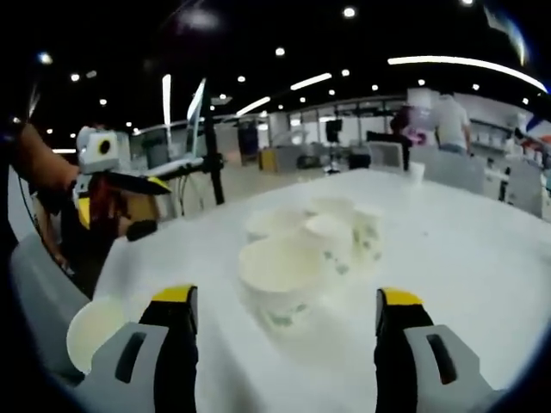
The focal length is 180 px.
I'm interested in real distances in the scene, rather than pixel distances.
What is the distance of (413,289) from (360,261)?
0.086 metres

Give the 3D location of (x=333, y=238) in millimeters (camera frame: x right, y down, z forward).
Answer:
(50, 30, 178)

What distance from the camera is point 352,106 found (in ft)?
15.155

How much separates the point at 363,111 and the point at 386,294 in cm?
584.1

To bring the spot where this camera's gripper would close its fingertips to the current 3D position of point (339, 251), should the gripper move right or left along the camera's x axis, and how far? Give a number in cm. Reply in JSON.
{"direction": "right", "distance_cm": 4.7}

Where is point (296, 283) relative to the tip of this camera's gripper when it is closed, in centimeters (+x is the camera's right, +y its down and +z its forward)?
(-0.2, -0.2, -0.5)

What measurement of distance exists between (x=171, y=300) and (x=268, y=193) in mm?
569

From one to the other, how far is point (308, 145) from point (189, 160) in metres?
5.055

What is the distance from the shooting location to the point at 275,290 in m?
0.118

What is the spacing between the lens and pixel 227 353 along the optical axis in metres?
0.126

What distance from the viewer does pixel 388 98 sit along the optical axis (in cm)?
384.9

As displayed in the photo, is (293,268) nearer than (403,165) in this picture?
Yes

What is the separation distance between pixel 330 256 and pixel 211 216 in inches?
14.90

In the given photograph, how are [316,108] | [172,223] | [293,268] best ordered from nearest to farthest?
[293,268]
[172,223]
[316,108]

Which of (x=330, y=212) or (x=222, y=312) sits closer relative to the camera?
(x=222, y=312)

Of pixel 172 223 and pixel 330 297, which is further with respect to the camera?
pixel 172 223

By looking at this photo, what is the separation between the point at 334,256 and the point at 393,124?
2506 millimetres

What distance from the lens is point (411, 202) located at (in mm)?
445

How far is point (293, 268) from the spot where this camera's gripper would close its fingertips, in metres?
0.013

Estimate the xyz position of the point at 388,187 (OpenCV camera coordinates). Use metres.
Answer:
(0.400, -0.084, 0.611)

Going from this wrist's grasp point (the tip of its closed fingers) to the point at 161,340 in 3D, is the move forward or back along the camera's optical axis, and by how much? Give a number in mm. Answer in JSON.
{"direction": "back", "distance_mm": 80}

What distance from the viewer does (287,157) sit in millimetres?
5034

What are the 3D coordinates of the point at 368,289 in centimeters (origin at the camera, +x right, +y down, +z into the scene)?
(10.5, 9.9, 19.2)

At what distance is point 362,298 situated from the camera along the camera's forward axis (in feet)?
0.588

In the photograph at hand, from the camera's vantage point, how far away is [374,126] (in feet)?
14.777

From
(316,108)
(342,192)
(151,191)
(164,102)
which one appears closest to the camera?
(151,191)

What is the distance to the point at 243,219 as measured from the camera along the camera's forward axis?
431 mm
